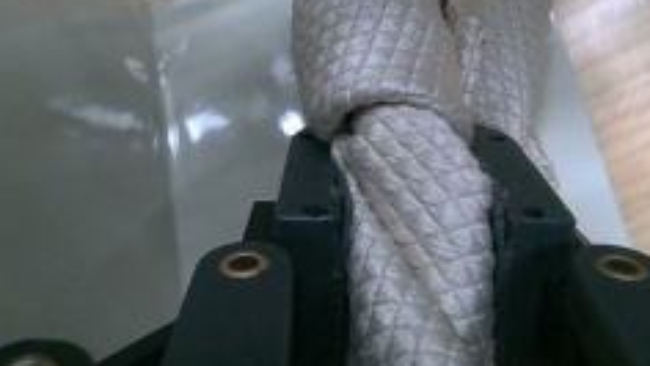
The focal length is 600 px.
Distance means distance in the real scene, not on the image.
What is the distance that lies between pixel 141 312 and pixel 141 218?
0.018m

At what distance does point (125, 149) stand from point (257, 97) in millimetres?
29

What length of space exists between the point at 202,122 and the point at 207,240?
2.5 cm

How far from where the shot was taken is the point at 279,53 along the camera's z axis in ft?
0.420

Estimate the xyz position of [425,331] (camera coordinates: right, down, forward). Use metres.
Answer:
(0.012, 0.017, 0.072)

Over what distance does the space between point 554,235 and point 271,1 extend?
3.33 inches

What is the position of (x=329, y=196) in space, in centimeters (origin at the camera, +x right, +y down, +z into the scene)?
(0.1, 0.2, 8.1)

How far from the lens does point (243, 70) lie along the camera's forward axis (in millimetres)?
128

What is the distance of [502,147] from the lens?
0.090m

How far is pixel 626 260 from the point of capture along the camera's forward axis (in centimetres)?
7.0

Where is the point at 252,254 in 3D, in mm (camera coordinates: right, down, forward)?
(-9, 9, 73)

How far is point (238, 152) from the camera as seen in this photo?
4.89 inches

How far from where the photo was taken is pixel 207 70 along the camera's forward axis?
0.129 meters

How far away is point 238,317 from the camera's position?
0.208 ft

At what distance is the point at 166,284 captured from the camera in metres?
0.121

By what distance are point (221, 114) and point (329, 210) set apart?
0.057 meters

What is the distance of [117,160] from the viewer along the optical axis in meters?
0.124
